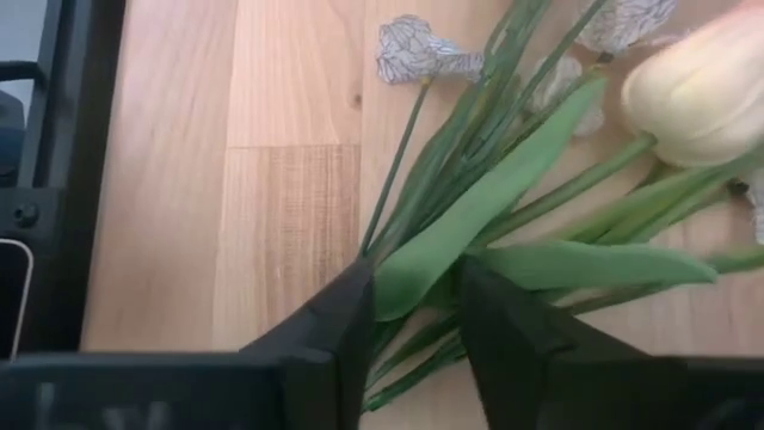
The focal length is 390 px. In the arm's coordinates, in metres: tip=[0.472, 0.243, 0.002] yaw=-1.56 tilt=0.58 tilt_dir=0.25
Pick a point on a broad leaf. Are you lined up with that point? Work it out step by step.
Broad leaf: pixel (412, 281)
Spot straight below the gripper: (419, 278)
Gap right in the picture ≈ -0.001 m
Gap up in the picture ≈ -0.001 m
Picture right, in the arm's axes = (cos(yaw), sin(yaw)) = (cos(-1.56), sin(-1.56)) = (0.011, -1.000)
Picture up, in the arm's axes = (-sin(yaw), cos(yaw)) = (1.000, 0.011)
Move = gap right · picture right + gap up · picture up = -0.001 · (0.011, -1.000) + (-0.001) · (1.000, 0.011) = (-0.001, 0.001) m
Target = tip + move = (0.472, 0.243) + (-0.001, 0.001) = (0.471, 0.244) m
Distance to move = √((-0.001)² + 0.001²) = 0.001 m
Lined up (within 0.02 m)? 0.001 < 0.02, so yes
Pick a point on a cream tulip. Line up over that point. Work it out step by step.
Cream tulip: pixel (698, 84)
Spot straight below the gripper: (419, 278)
Gap right in the picture ≈ 0.062 m
Gap up in the picture ≈ 0.041 m
Picture right, in the arm's axes = (cos(yaw), sin(yaw)) = (cos(-1.56), sin(-1.56)) = (0.011, -1.000)
Picture up, in the arm's axes = (-sin(yaw), cos(yaw)) = (1.000, 0.011)
Move = gap right · picture right + gap up · picture up = 0.062 · (0.011, -1.000) + 0.041 · (1.000, 0.011) = (0.042, -0.062) m
Target = tip + move = (0.472, 0.243) + (0.042, -0.062) = (0.514, 0.181) m
Distance to move = √(0.042² + (-0.062)²) = 0.075 m
Lined up before the move (within 0.02 m)? 0.075 ≥ 0.02, so no
